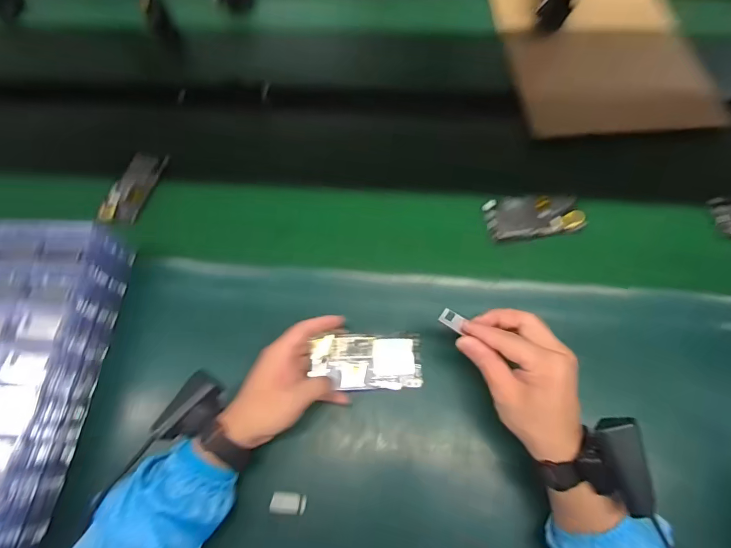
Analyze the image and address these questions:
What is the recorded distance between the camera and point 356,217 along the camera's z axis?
26.48 inches

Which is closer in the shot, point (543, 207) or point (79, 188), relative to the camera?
point (543, 207)

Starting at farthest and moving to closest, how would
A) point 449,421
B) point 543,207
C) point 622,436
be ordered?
point 543,207
point 449,421
point 622,436

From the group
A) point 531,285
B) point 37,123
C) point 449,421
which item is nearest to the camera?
point 449,421

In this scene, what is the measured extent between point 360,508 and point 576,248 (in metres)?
0.459

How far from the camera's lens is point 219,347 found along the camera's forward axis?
549 millimetres

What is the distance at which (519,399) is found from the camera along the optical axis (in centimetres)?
34.9

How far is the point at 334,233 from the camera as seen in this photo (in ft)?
2.191

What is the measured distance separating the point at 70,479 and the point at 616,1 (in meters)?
1.120

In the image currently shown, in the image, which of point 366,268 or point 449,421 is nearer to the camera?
point 449,421

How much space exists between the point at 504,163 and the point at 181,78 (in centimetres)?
56.1

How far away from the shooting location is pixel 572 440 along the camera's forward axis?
0.347 metres

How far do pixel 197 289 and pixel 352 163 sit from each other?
317 millimetres

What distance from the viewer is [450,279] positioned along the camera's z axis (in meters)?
0.502

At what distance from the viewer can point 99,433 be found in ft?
1.514

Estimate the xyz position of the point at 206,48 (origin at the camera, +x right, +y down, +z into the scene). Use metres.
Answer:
(-0.280, -0.399, 0.698)

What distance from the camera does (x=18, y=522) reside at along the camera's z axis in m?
0.381

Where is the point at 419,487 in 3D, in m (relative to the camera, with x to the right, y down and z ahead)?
(0.058, 0.228, 0.421)

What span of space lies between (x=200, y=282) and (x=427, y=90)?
17.58 inches

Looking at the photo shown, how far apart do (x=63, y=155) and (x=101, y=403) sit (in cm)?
60.9

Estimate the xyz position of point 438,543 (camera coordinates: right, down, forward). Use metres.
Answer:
(0.074, 0.272, 0.399)

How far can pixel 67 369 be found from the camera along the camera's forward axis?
431 mm

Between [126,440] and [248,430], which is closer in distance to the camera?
[248,430]
